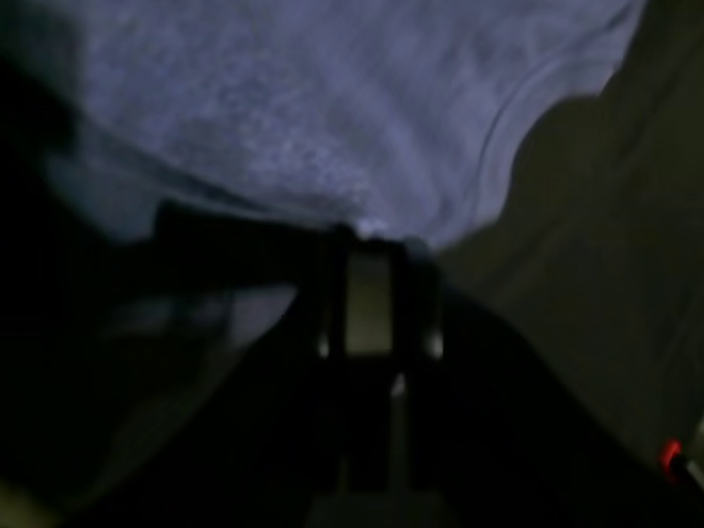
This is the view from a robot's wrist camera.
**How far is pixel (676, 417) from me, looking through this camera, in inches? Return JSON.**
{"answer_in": 22.7}

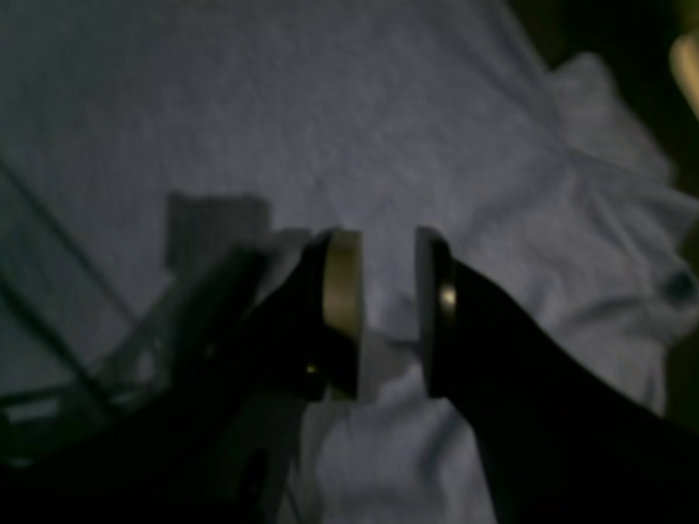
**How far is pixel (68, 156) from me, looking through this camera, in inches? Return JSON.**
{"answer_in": 5.8}

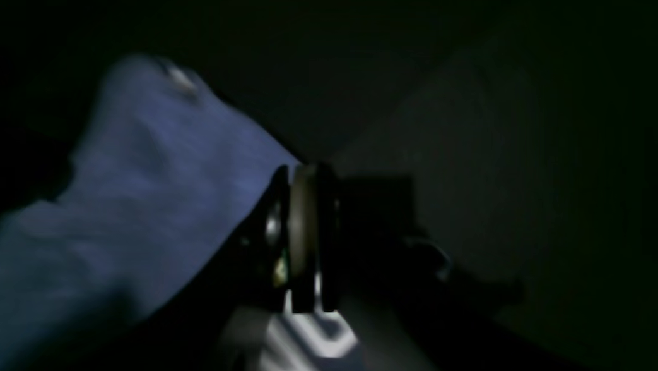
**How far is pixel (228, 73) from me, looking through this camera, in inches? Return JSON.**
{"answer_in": 9.6}

